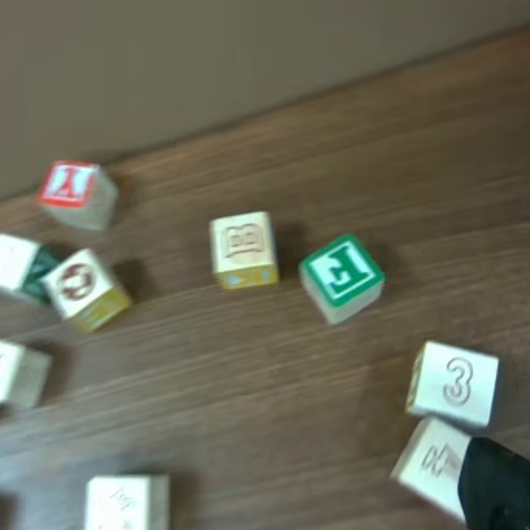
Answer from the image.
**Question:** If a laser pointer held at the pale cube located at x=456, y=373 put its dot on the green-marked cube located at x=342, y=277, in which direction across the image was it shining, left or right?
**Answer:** Left.

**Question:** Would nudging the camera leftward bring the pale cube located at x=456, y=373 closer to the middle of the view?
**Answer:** No.

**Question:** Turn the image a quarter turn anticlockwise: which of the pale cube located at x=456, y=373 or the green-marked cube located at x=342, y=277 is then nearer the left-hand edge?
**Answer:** The green-marked cube.

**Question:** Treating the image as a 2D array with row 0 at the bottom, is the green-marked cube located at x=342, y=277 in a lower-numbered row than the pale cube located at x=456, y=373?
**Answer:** No.

